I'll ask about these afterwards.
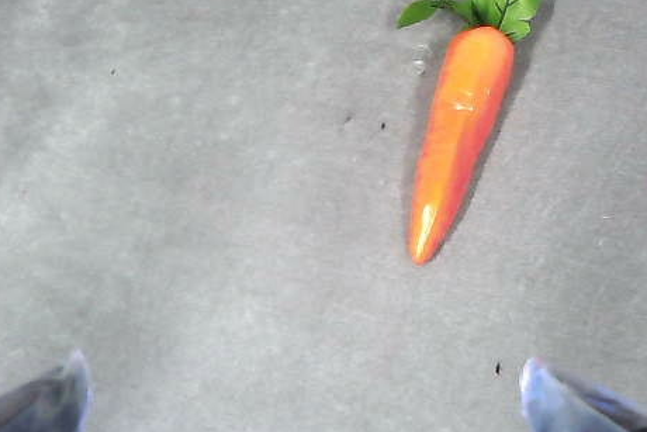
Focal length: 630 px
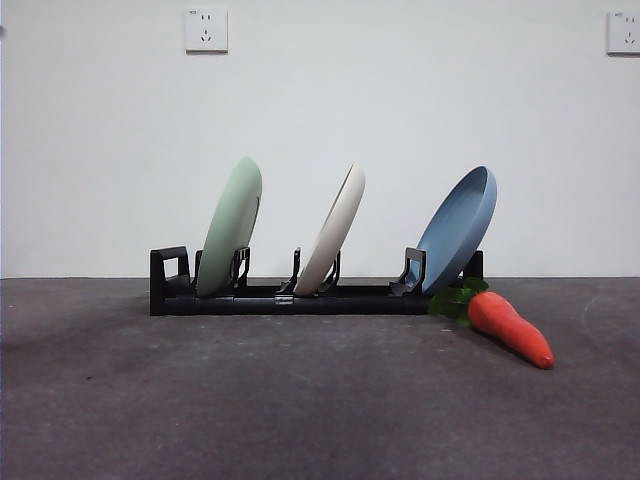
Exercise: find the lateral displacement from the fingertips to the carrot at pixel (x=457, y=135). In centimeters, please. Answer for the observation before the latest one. Right 8.1 centimetres.
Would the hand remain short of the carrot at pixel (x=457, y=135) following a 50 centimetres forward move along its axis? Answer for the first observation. Nope.
